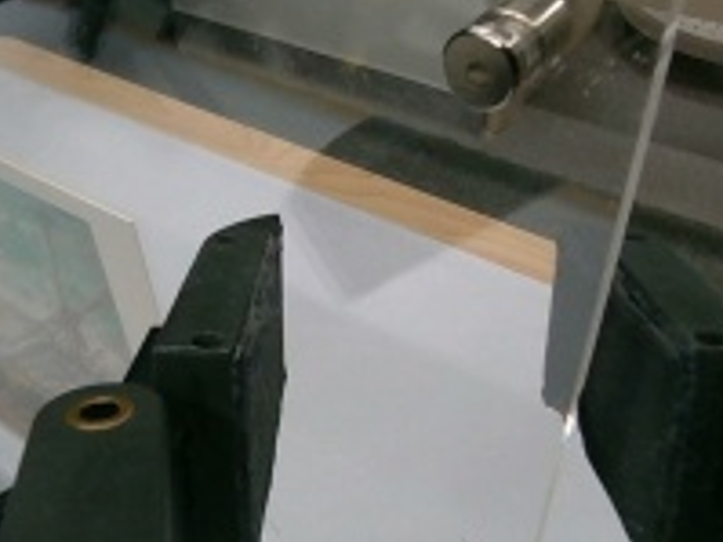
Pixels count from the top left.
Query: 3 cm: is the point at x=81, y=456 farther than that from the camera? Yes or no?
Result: Yes
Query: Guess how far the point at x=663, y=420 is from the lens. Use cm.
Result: 7.8 cm
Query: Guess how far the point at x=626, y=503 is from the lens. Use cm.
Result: 8.7 cm
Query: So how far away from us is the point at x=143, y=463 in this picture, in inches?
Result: 2.4 in
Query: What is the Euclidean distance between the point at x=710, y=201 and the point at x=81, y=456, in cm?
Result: 152.6 cm
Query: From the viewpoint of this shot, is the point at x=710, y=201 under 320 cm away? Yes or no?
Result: Yes
